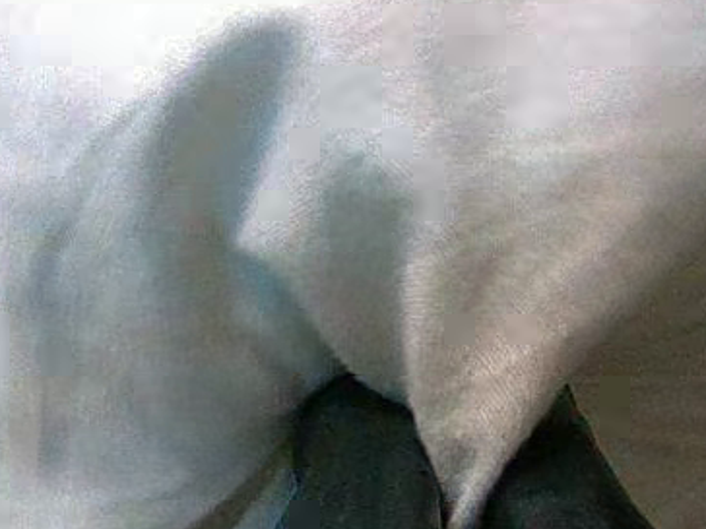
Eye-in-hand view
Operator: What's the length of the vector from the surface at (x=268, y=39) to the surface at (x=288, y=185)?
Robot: 1.2 cm
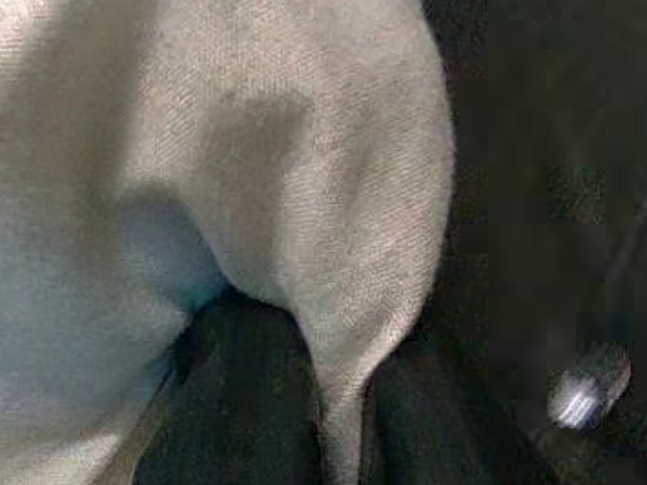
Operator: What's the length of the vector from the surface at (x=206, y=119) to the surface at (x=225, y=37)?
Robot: 0.7 cm
